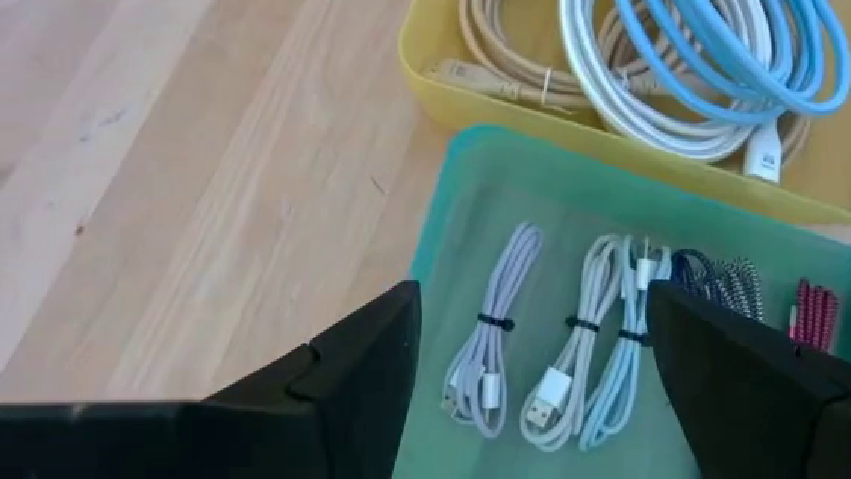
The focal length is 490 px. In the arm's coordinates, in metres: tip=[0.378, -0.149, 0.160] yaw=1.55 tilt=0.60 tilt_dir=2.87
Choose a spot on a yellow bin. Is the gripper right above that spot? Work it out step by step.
Yellow bin: pixel (841, 188)
Where the gripper would land: (456, 313)
Offset right in the image: about 0.216 m
Offset up in the image: about 0.069 m
Image right, in the arm's axes = (cos(yaw), sin(yaw)) = (cos(1.55), sin(1.55)) = (0.021, 1.000)
Image up, in the arm's axes = (-sin(yaw), cos(yaw)) = (-1.000, 0.021)
Move = offset right * image right + offset up * image up = 0.216 * (0.021, 1.000) + 0.069 * (-1.000, 0.021) = (-0.064, 0.217) m
Goal = tip + move = (0.378, -0.149) + (-0.064, 0.217) = (0.314, 0.068) m
Distance to move = sqrt((-0.064)^2 + 0.217^2) = 0.226 m
Lined up (within 0.02 m)? 0.226 >= 0.02, so no
